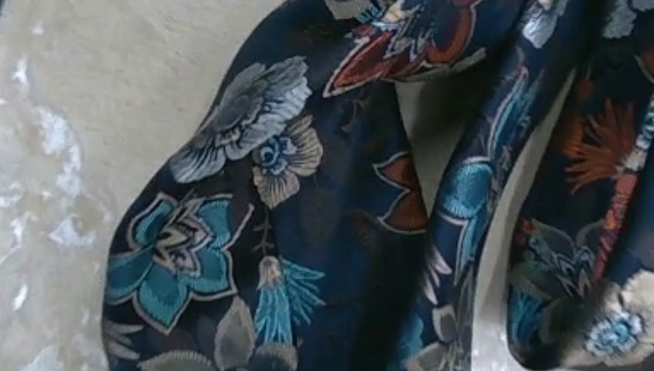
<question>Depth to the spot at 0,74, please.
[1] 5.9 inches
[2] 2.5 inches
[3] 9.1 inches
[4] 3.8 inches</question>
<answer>1</answer>
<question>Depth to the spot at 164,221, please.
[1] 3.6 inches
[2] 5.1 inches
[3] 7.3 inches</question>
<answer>2</answer>
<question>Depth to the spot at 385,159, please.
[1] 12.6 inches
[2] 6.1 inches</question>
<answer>2</answer>
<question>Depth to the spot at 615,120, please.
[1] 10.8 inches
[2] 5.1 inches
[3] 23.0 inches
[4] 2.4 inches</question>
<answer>2</answer>
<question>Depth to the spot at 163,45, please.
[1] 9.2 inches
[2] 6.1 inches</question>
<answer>2</answer>
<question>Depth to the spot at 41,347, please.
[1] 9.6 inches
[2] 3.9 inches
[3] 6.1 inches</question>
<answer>3</answer>
